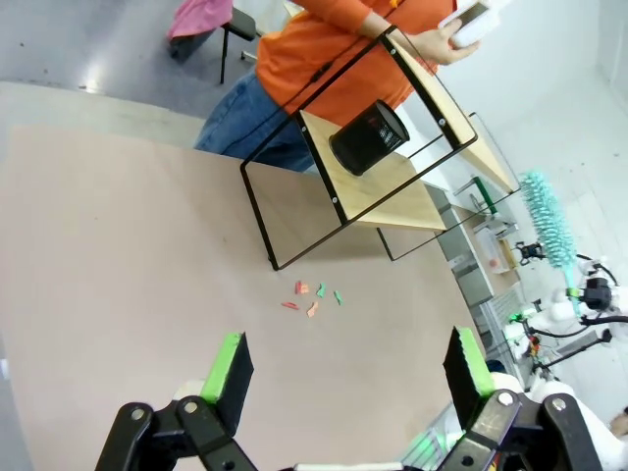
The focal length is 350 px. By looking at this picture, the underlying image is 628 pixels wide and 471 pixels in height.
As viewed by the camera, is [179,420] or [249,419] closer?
[179,420]

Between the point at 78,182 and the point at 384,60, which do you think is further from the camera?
the point at 384,60

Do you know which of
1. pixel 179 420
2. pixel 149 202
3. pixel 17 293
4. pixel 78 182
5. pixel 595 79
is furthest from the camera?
pixel 595 79

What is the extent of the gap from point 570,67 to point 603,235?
1.750 m

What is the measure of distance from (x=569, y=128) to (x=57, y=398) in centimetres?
423.3

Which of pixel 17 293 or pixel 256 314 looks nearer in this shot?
pixel 17 293

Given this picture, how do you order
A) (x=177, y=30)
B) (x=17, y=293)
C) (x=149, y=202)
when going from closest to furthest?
(x=17, y=293) → (x=149, y=202) → (x=177, y=30)

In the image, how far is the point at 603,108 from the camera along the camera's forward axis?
2.704 metres

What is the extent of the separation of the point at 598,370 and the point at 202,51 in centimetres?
434.0

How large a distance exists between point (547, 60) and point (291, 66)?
10.698 ft

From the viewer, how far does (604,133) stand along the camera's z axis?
2707 mm

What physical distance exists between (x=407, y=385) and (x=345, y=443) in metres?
0.246

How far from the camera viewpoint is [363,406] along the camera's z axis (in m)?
0.581

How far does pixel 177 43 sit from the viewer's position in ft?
4.951

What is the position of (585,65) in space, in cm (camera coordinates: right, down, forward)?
(280.8, -200.6, 261.4)

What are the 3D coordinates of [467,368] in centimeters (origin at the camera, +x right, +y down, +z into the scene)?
(5.2, 4.1, 11.4)

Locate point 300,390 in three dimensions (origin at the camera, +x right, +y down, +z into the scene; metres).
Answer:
(-0.031, 0.204, 0.504)

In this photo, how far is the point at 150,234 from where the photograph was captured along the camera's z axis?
1.479ft

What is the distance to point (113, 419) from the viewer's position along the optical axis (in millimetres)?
297

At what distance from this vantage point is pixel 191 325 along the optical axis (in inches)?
16.94

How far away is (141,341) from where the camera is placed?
36.8 cm

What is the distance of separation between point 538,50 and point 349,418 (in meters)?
3.409

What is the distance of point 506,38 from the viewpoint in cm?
227.0
